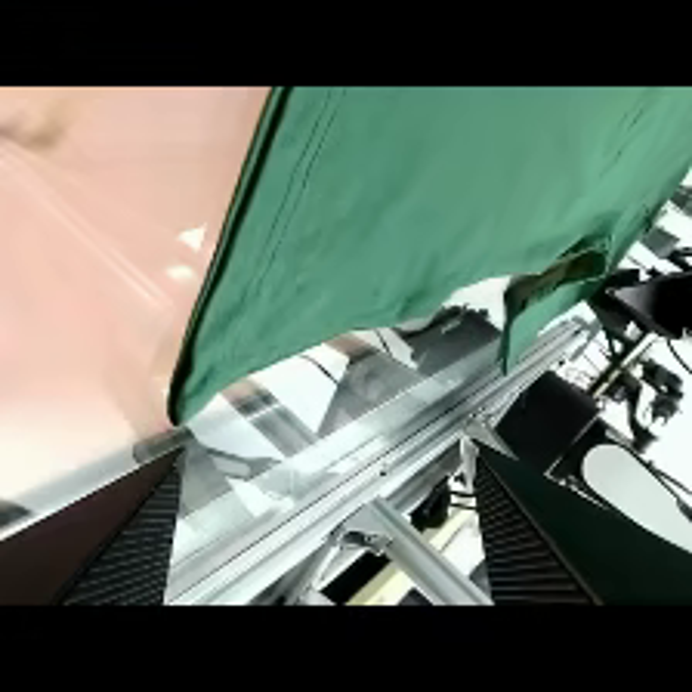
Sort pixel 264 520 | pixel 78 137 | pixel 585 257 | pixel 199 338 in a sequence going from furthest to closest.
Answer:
pixel 585 257, pixel 264 520, pixel 199 338, pixel 78 137

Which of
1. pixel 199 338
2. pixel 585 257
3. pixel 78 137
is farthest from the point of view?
pixel 585 257

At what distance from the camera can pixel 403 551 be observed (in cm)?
49.1

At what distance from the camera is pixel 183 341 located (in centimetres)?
25.9

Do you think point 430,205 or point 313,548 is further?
point 313,548

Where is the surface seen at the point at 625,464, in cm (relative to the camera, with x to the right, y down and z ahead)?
(29.9, 10.6, 73.3)

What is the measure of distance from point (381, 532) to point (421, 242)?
22.9 cm

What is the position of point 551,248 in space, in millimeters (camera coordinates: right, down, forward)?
(157, -75, 508)

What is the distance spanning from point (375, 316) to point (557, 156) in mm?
138

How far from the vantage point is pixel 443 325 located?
19.59 inches

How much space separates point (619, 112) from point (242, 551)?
1.079 ft

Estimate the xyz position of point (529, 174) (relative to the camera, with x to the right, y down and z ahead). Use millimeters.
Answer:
(107, -95, 383)

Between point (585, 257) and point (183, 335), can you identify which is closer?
point (183, 335)

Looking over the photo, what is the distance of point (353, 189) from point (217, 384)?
0.09m

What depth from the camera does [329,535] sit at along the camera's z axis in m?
0.48

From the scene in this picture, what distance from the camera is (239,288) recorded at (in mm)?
255

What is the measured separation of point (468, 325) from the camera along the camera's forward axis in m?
0.54

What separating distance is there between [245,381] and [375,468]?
23.9 cm

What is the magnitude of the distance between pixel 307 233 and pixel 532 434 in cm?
56.9

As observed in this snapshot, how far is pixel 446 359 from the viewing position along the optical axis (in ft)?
1.67

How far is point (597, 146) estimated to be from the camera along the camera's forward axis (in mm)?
434

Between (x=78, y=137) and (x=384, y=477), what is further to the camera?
(x=384, y=477)

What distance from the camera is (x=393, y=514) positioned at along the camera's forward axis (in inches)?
19.90
